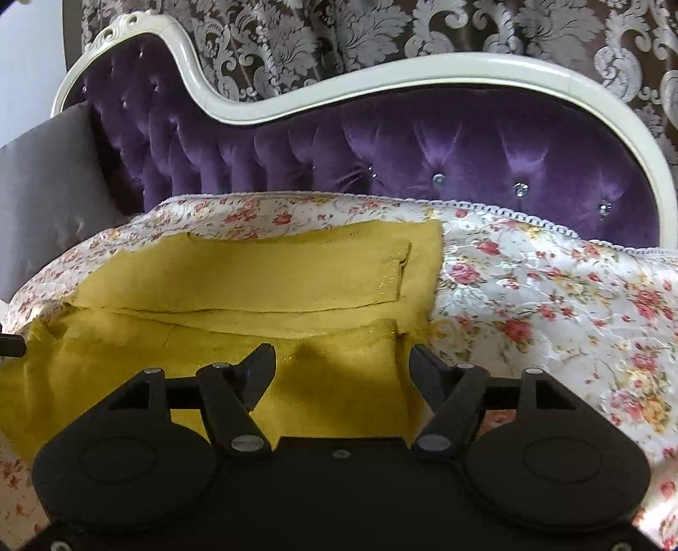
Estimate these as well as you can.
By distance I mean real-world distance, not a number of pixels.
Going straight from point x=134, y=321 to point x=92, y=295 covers 10.9 cm.
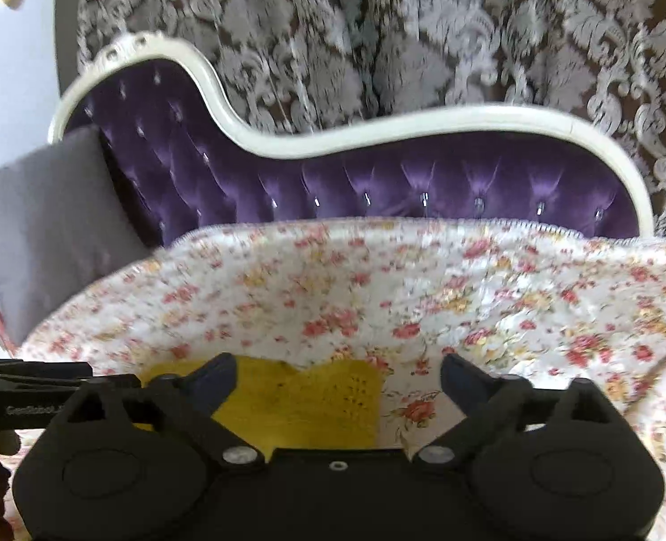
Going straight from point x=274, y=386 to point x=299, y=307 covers 12.3 cm.
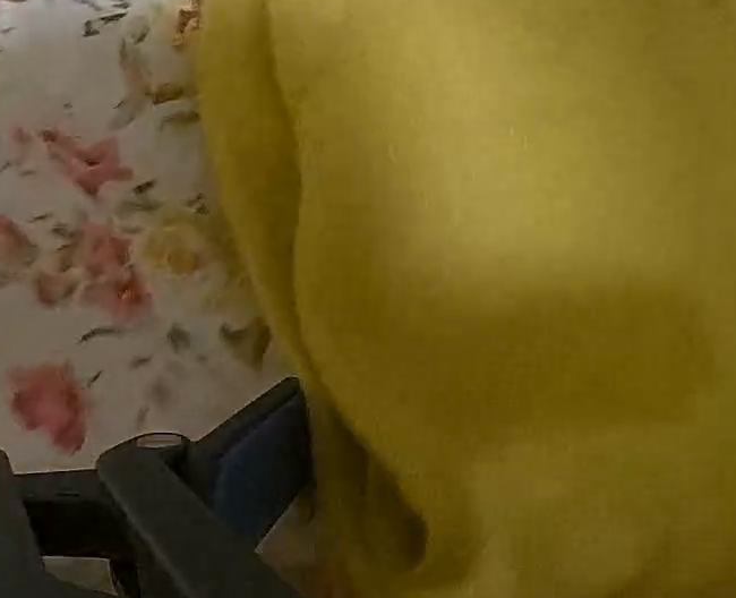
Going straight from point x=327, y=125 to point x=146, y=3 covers 7.8 cm.
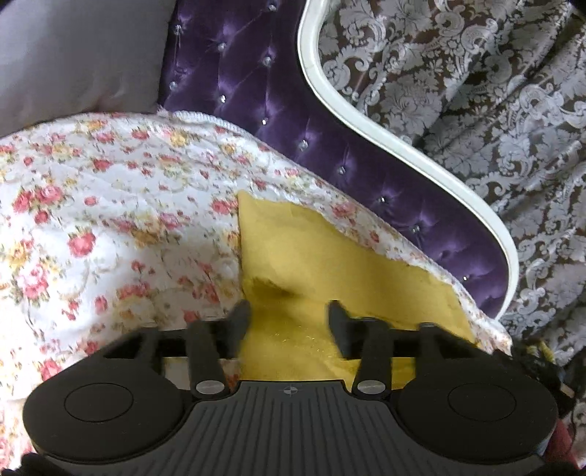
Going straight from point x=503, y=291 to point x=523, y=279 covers 11.0 cm.
